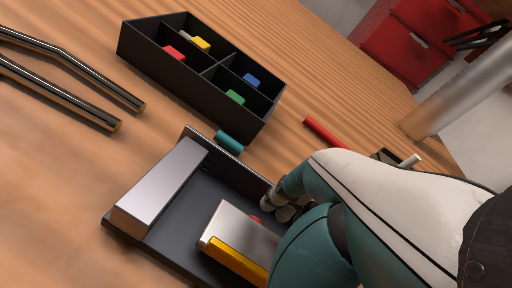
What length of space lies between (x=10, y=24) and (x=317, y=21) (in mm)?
1574

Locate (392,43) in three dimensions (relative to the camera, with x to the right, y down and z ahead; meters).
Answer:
(1.296, -0.954, 2.312)

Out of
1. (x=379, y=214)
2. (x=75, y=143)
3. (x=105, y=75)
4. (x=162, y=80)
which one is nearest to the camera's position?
(x=379, y=214)

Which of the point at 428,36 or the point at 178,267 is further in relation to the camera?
the point at 428,36

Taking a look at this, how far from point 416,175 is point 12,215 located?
9.35 inches

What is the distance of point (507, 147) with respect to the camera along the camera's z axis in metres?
1.33

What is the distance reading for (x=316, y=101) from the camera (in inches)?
24.11

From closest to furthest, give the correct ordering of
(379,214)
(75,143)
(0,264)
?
(379,214) < (0,264) < (75,143)

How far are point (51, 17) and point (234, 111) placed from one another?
263 mm

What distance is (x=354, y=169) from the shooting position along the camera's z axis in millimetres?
92

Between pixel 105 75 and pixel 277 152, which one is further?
pixel 277 152

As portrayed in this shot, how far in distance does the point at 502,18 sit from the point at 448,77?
544mm

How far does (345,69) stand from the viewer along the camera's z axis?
3.421 feet

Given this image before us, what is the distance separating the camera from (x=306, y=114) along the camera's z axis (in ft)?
1.74

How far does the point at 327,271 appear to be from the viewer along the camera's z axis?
0.08 meters

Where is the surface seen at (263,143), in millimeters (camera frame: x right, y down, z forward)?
(12, -1, 375)

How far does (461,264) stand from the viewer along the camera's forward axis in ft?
0.15

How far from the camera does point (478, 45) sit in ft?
5.11

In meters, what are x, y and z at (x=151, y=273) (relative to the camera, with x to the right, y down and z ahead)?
(-0.080, 0.100, 0.187)

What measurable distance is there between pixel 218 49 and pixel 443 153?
99.6cm

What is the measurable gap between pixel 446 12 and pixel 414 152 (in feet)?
6.83

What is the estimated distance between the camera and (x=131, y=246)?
192mm

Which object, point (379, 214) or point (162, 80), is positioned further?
point (162, 80)
